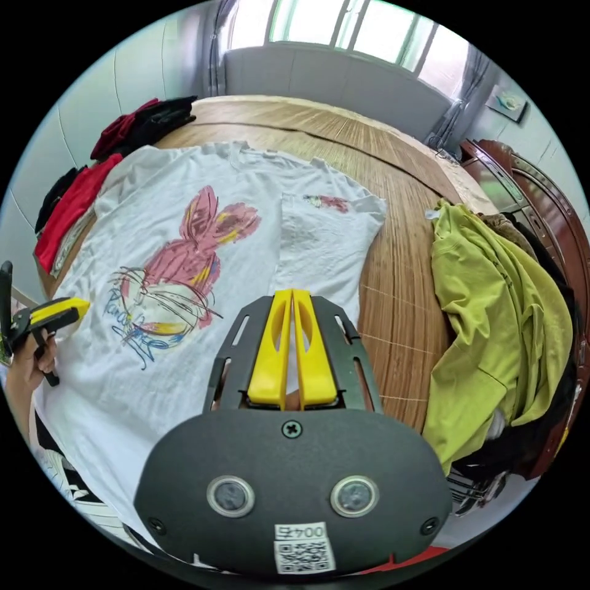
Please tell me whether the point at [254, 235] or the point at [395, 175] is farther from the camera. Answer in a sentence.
Between the point at [254, 235] and the point at [395, 175], the object deeper in the scene is the point at [395, 175].

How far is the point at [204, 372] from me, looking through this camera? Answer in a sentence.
Along the camera's viewing axis, the point at [204, 372] is 17 centimetres out.

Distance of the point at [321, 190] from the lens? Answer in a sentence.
The camera sees the point at [321, 190] at a depth of 28 centimetres.

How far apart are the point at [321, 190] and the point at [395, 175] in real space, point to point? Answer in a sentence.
The 3D distance between the point at [321, 190] and the point at [395, 175] comes to 31 centimetres.

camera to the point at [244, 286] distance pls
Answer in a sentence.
Looking through the camera, the point at [244, 286] is about 21 centimetres away.

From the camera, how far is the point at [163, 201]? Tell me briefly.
The scene depth at the point at [163, 201] is 24 centimetres.

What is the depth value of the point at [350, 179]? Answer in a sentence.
The point at [350, 179] appears at a camera distance of 30 centimetres.

